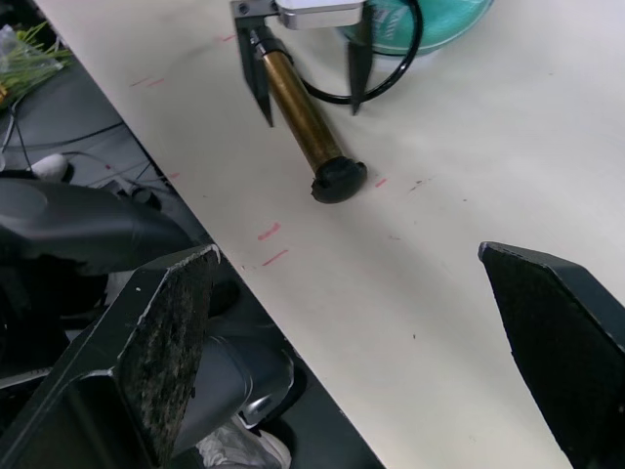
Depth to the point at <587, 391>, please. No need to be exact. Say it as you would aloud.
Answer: Six centimetres.
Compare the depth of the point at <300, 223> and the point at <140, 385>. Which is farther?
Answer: The point at <300, 223>.
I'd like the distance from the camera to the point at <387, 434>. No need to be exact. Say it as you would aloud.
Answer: Twenty-four centimetres.
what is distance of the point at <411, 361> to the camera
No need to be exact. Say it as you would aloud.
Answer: Twenty-six centimetres.
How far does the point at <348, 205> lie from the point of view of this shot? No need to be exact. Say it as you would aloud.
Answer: Thirty-one centimetres.
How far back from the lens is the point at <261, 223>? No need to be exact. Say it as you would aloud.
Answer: Thirty-one centimetres.
